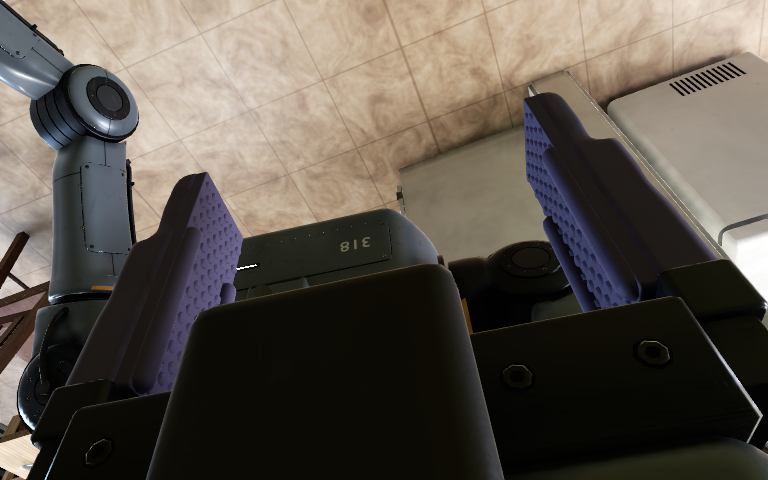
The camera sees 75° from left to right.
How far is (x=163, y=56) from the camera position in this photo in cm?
170.8

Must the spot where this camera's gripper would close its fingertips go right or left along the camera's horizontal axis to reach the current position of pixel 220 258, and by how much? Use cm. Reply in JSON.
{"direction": "left", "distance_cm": 4.4}

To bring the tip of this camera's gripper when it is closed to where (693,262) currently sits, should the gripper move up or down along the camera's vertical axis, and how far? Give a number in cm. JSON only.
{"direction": "down", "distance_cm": 2.5}

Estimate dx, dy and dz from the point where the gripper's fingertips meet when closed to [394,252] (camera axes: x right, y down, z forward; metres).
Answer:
(0.015, 0.034, 0.385)

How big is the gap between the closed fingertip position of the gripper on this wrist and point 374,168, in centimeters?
191.4

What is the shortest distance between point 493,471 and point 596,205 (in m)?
0.078

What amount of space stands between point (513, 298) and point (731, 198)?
1237 mm

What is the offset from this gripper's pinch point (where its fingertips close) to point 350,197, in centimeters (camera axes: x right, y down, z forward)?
(-13.8, -16.0, 198.1)

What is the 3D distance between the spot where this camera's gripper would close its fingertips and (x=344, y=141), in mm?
1848

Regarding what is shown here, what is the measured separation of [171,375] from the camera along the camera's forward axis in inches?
4.36

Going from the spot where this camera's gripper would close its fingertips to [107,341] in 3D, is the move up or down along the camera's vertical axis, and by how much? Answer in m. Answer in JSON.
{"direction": "down", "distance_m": 0.042}

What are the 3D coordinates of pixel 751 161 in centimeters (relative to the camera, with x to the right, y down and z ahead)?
(104.5, -22.3, 143.0)

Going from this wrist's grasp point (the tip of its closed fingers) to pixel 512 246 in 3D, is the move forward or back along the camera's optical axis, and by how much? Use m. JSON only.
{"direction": "forward", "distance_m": 0.350}

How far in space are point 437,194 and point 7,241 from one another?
1.862 metres

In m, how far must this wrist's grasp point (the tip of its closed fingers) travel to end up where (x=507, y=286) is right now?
0.337

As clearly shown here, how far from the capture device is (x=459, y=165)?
1.921 metres

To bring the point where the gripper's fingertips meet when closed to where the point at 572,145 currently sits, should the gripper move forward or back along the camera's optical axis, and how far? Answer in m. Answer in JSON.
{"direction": "back", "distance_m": 0.037}

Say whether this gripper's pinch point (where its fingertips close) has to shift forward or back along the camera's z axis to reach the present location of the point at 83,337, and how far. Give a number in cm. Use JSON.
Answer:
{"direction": "forward", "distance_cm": 37.4}

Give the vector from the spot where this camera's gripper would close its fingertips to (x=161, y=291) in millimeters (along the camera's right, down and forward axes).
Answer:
(-47, 32, -43)

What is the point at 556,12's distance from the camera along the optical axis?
1.696 meters
